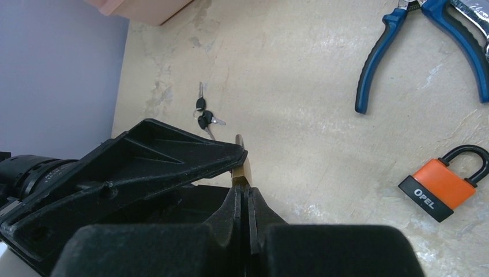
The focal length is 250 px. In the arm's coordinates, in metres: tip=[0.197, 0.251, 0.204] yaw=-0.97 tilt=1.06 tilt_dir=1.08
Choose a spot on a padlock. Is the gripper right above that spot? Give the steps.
Padlock: pixel (439, 190)
Spot straight below the gripper: (348, 174)
Gap right in the picture ≈ 0.087 m
Gap up in the picture ≈ -0.011 m
Picture right, in the arm's axes = (cos(yaw), sin(yaw)) = (cos(-0.97), sin(-0.97)) = (0.565, -0.825)
Picture up, in the arm's axes = (-sin(yaw), cos(yaw)) = (0.825, 0.565)
Move = gap right × picture right + gap up × picture up = 0.087 × (0.565, -0.825) + (-0.011) × (0.825, 0.565) = (0.040, -0.078) m
Goal = tip + move = (0.197, 0.251) + (0.040, -0.078) = (0.237, 0.173) m
Length of the move = √(0.040² + (-0.078)²) = 0.088 m
Lined up (within 0.02 m)? 0.088 ≥ 0.02, so no
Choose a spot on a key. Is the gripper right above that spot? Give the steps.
Key: pixel (202, 121)
Spot straight below the gripper: (348, 174)
Gap right in the picture ≈ -0.241 m
Gap up in the picture ≈ 0.084 m
Picture right, in the arm's axes = (cos(yaw), sin(yaw)) = (cos(-0.97), sin(-0.97)) = (0.565, -0.825)
Picture up, in the arm's axes = (-sin(yaw), cos(yaw)) = (0.825, 0.565)
Move = gap right × picture right + gap up × picture up = -0.241 × (0.565, -0.825) + 0.084 × (0.825, 0.565) = (-0.067, 0.246) m
Goal = tip + move = (0.197, 0.251) + (-0.067, 0.246) = (0.130, 0.497) m
Length of the move = √((-0.067)² + 0.246²) = 0.255 m
Lined up (within 0.02 m)? 0.255 ≥ 0.02, so no
